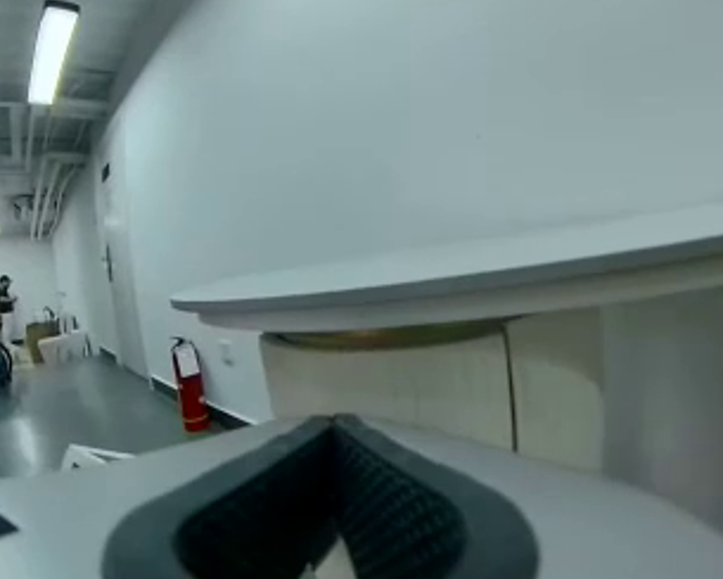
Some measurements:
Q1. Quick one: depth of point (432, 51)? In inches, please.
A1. 27.8 in

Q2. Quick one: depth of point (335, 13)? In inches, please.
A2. 33.2 in

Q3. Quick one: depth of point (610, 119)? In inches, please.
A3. 20.9 in

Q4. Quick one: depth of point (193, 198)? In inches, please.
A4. 59.7 in

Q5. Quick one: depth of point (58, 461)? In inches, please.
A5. 54.3 in

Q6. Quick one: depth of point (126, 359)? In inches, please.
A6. 110.8 in

